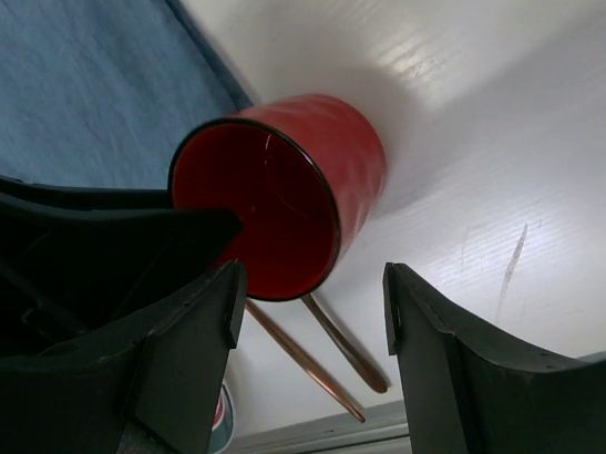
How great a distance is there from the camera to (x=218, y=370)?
129mm

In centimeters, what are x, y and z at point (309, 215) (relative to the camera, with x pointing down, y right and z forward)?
(-0.7, 0.4, 26.9)

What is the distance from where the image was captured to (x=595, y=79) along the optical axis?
18.2 centimetres

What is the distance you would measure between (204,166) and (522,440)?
19.1 cm

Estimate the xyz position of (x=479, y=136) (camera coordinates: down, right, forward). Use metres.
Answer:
(-0.046, 0.090, 0.215)

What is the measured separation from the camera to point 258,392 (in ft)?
1.280

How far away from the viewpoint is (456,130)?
0.718 feet

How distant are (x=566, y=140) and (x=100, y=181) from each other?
32.2 centimetres

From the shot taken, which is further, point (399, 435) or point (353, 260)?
point (399, 435)

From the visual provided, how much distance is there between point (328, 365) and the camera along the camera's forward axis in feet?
1.107

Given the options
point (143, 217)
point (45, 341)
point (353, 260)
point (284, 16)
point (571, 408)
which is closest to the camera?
point (571, 408)

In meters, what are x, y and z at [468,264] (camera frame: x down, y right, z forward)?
(0.022, 0.096, 0.248)

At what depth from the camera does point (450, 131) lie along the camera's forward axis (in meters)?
0.221

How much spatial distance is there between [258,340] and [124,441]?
292 millimetres

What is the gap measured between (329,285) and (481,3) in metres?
0.191

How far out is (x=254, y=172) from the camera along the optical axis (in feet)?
0.848

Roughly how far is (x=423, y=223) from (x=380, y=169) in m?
0.043

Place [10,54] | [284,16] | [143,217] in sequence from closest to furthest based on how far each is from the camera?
[143,217], [284,16], [10,54]

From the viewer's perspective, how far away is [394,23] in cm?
21.0

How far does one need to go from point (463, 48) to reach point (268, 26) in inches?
4.19

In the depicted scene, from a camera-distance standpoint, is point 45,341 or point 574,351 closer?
point 45,341

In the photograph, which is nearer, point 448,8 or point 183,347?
point 183,347

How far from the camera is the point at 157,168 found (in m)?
0.314
